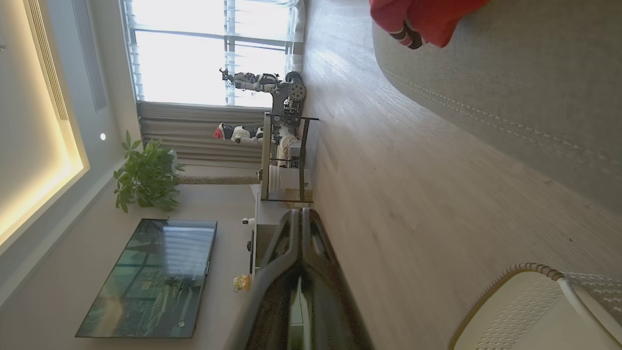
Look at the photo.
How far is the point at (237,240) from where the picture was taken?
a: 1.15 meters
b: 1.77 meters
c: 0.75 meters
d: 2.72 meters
d
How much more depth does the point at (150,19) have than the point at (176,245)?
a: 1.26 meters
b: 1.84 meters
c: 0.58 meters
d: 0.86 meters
d
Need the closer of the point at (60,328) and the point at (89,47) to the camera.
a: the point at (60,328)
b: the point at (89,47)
a
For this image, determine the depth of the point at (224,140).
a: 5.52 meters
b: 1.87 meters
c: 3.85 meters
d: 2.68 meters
c
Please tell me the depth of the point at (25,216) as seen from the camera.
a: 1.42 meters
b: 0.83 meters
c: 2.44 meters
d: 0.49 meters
c
